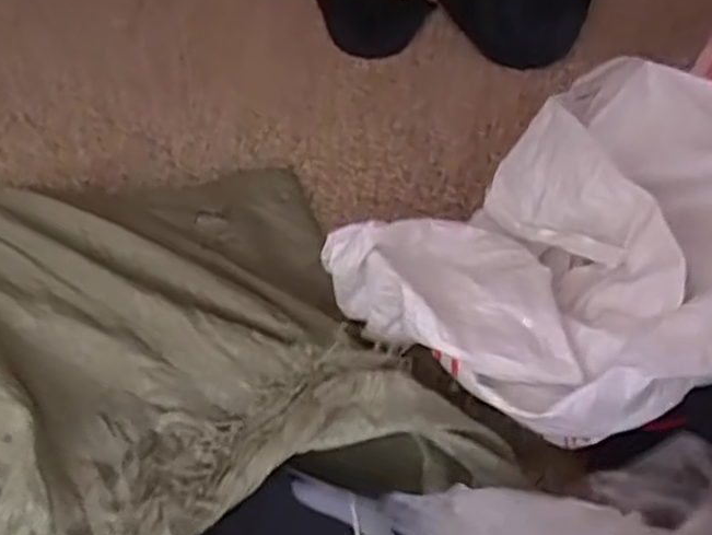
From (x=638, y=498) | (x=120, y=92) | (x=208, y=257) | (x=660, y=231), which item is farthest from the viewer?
(x=120, y=92)

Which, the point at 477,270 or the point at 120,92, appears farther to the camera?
the point at 120,92

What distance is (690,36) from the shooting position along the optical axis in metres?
1.394

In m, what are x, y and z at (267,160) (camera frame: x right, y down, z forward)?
(-0.124, -0.151, 1.139)

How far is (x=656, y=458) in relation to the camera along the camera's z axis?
659 mm

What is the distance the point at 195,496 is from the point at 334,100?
804 mm

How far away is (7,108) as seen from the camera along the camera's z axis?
123.0 cm

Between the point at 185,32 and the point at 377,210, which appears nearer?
the point at 377,210

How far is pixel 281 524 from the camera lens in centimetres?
66.2

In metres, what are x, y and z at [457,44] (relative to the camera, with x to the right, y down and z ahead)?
(0.169, -0.369, 1.328)

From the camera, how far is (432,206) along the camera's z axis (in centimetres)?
106.5

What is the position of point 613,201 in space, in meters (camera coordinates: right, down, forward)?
(0.247, -0.063, 0.758)

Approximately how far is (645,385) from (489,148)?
52.8 cm

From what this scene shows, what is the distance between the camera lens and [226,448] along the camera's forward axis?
25.45 inches

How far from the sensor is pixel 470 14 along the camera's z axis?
4.908ft

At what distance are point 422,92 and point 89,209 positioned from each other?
0.555m

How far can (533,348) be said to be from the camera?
73.0 centimetres

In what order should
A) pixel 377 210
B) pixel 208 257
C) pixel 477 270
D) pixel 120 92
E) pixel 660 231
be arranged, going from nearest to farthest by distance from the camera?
pixel 660 231 → pixel 477 270 → pixel 208 257 → pixel 377 210 → pixel 120 92

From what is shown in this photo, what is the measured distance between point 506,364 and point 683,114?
0.306 meters

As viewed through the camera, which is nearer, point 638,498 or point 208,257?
point 638,498

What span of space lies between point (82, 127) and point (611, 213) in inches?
31.52

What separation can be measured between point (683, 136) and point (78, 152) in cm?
81.8

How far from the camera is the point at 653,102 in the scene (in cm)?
77.9
